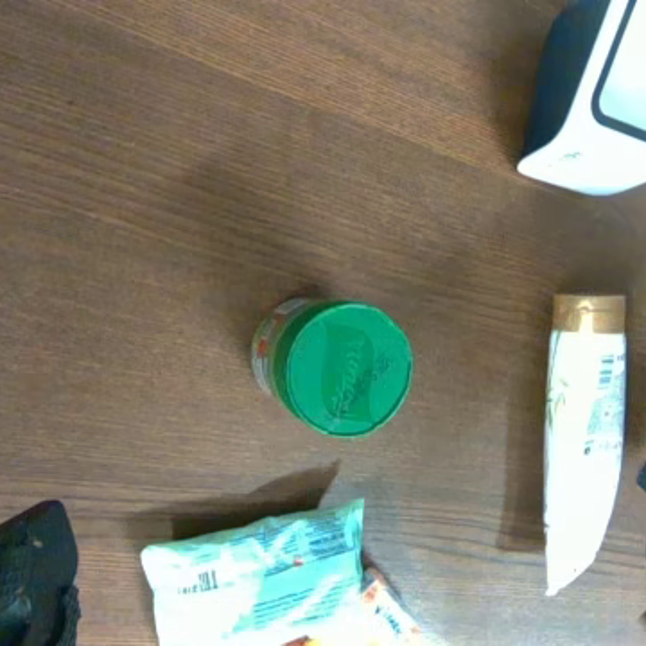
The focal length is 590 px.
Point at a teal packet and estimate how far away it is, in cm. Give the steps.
Location: (250, 584)
Edges: (155, 607), (360, 562)
Size in pixels = √((360 − 155)² + (607 − 562)²) = 210 px
Physical size ≈ 11.6 cm
Depth = focal length × physical size ÷ size in pixels = 590 × 11.6 ÷ 210 = 32.6 cm
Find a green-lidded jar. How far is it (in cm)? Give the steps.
Location: (331, 343)
Edges: (297, 415), (370, 306)
Size in pixels = √((370 − 297)² + (415 − 306)²) = 131 px
Physical size ≈ 6.2 cm
Depth = focal length × physical size ÷ size in pixels = 590 × 6.2 ÷ 131 = 27.9 cm
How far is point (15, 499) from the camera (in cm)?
30.3
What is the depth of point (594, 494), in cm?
41.5
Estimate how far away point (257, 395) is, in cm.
34.9
